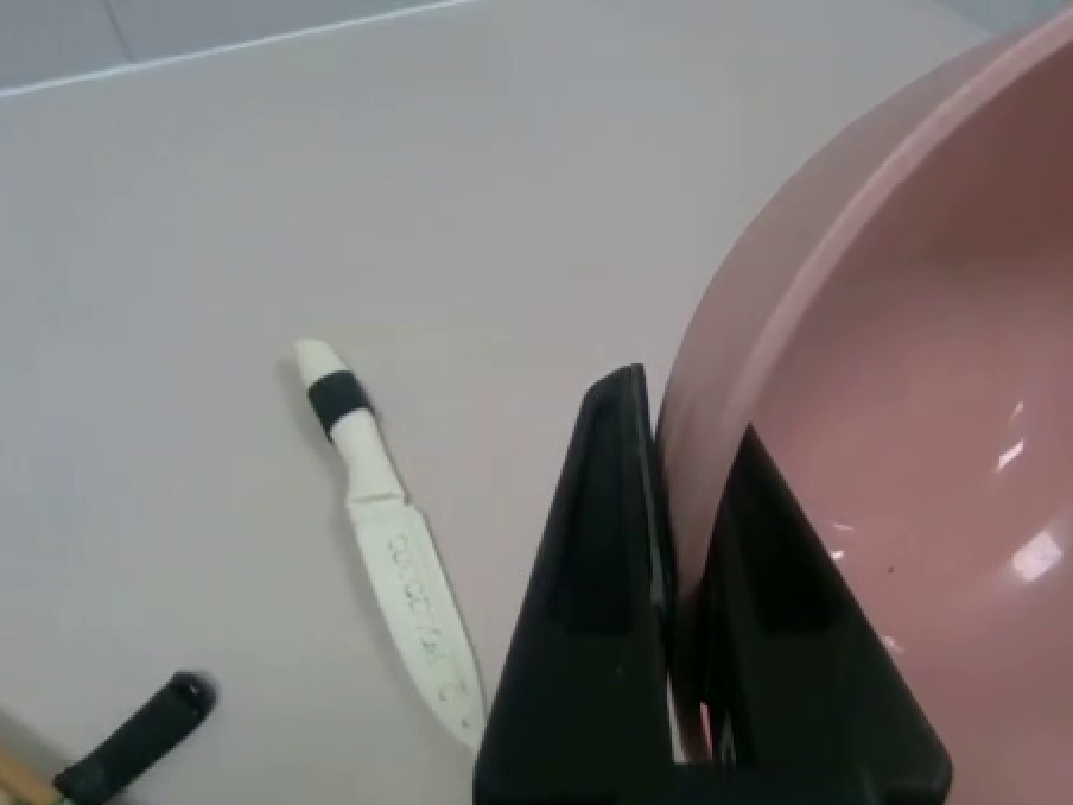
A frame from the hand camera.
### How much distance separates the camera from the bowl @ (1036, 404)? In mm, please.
147 millimeters

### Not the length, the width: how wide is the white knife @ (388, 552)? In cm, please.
2.7 centimeters

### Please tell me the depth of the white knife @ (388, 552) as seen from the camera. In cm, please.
29.2 centimeters

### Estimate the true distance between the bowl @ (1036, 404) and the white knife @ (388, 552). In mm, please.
224 millimeters

